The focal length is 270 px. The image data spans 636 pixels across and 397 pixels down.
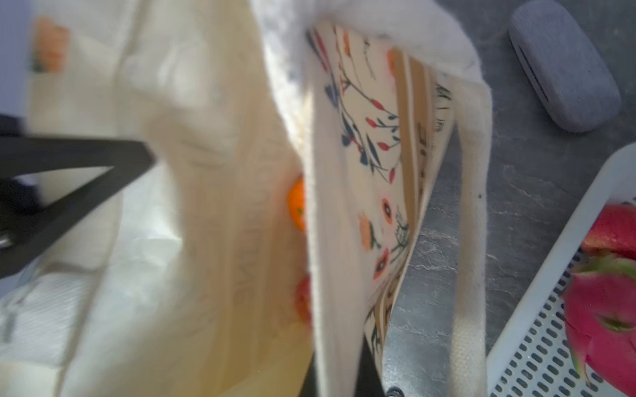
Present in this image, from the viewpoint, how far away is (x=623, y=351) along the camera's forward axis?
196mm

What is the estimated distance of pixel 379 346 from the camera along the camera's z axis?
18.2 cm

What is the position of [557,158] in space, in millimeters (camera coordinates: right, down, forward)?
(278, -44, 288)

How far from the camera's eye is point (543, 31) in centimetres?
28.1

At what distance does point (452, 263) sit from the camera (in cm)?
31.6

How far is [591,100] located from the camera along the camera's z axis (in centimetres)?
25.7

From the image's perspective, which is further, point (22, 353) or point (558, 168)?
point (558, 168)

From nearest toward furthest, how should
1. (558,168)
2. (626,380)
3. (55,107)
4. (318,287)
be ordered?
(318,287)
(55,107)
(626,380)
(558,168)

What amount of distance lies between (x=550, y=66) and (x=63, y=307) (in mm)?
449

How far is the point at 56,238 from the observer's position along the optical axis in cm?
14.5

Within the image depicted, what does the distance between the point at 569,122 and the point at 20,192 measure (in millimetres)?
445

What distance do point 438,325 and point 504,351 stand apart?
0.371 feet

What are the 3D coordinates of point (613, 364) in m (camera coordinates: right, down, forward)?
(0.235, 0.124, 0.204)

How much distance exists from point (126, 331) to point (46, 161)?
9.6 cm

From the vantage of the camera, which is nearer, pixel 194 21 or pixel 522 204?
pixel 194 21

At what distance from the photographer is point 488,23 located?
33.0 centimetres

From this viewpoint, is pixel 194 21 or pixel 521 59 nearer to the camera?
pixel 194 21

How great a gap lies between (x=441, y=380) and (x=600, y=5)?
0.46 m

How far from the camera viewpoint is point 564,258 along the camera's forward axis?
198 millimetres

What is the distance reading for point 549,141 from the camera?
0.959ft

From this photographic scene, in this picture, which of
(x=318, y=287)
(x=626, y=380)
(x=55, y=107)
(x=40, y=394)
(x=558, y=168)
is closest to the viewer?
(x=318, y=287)

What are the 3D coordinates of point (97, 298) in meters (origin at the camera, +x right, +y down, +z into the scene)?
(-0.116, 0.049, 0.158)

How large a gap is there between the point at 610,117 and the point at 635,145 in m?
0.10
